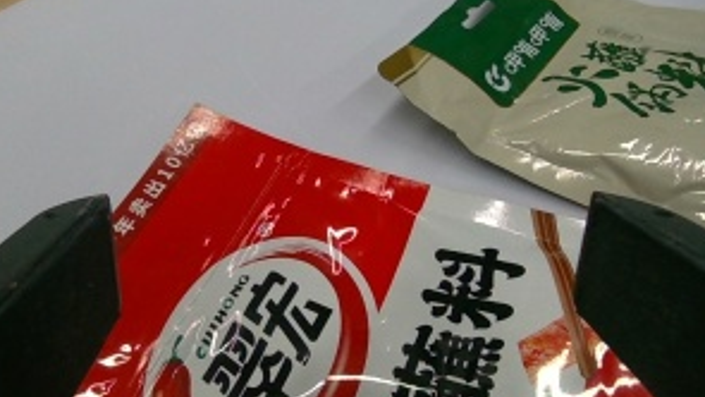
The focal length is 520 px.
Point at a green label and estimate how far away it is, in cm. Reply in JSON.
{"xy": [503, 32], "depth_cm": 22.4}
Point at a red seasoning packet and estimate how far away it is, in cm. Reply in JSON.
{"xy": [347, 336], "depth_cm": 15.7}
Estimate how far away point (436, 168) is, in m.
0.198
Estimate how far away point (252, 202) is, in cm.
19.3
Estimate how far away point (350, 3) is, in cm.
27.6
